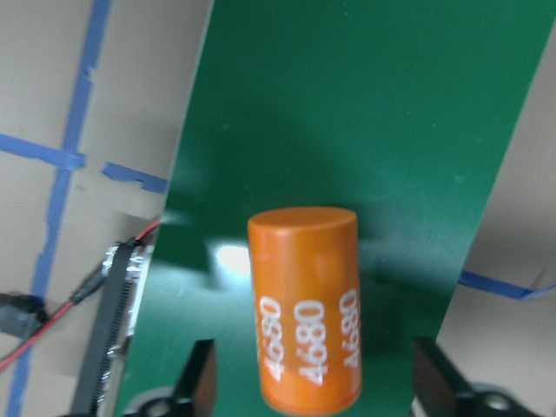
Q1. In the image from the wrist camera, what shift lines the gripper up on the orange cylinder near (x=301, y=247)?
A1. left: 0.004 m, up: 0.043 m

